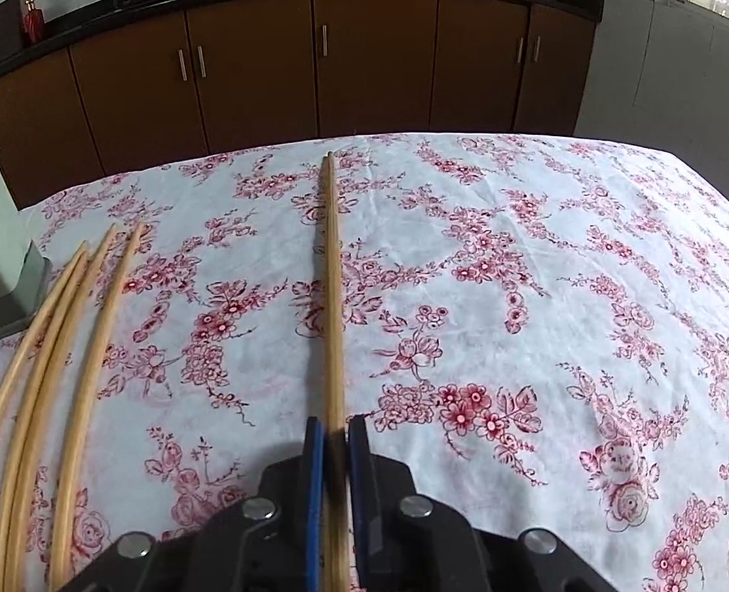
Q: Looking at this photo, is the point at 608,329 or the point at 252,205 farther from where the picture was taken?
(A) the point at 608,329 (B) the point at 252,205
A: (B)
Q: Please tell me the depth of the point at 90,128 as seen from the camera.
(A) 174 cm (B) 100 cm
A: (B)
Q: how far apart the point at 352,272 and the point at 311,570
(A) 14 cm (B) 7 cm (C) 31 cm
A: (A)
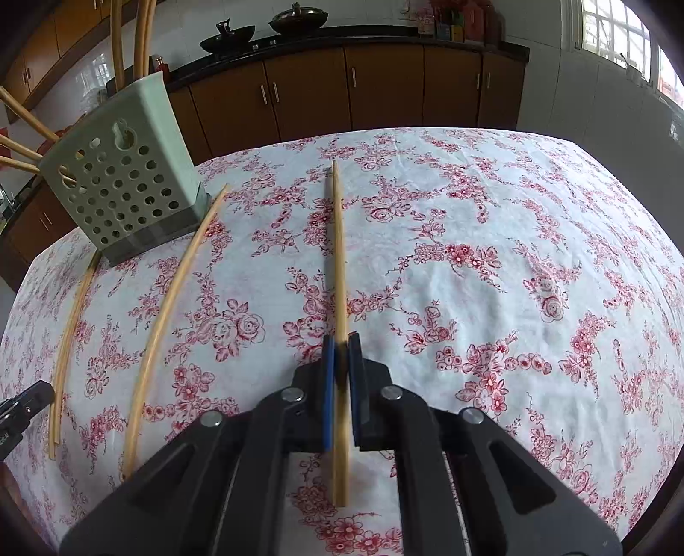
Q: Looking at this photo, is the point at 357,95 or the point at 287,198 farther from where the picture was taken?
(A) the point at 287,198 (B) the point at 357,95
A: (B)
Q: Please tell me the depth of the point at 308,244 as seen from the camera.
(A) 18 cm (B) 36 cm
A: (A)
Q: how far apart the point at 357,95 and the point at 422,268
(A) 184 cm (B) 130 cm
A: (B)
